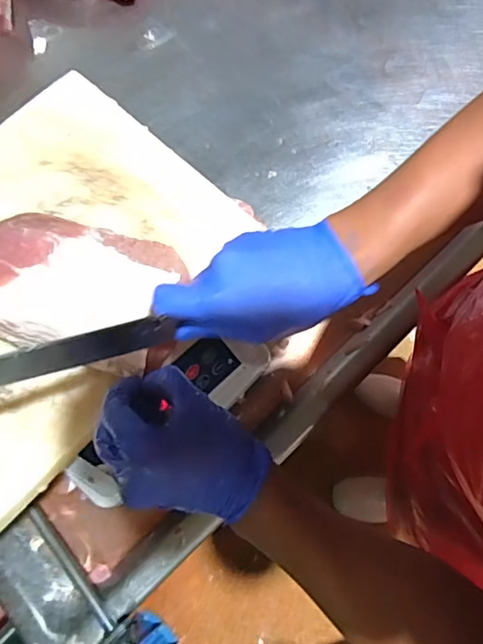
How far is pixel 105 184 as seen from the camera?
50.6cm

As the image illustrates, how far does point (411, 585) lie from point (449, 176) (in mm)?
273

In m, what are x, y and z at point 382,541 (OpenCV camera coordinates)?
(0.101, 0.151, 0.359)

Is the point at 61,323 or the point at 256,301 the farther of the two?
the point at 61,323

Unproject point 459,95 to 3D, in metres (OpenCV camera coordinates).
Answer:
(0.320, -0.331, 0.685)

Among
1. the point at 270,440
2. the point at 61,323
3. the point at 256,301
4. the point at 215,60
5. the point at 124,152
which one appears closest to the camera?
the point at 256,301

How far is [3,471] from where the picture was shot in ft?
1.488

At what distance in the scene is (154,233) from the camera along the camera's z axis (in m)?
0.482

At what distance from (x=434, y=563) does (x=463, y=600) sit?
0.027 m

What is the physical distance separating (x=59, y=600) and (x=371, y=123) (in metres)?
0.674

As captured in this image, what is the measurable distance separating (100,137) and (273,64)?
1.163 ft

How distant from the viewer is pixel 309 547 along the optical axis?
36.2 cm

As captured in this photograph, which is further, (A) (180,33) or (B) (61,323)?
(A) (180,33)

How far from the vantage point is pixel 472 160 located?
32.4 centimetres

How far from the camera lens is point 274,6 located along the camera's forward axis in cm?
79.0

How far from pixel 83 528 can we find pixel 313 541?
32.3 cm

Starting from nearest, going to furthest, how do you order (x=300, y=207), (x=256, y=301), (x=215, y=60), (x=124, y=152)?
(x=256, y=301) → (x=124, y=152) → (x=300, y=207) → (x=215, y=60)

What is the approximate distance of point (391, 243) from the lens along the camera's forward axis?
0.341 meters

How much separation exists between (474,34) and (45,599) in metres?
0.911

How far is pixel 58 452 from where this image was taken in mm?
438

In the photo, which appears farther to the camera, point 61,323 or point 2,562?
point 2,562

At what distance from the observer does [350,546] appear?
0.357 meters

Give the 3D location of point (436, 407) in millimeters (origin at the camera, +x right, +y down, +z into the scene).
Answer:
(143, 60, 358)
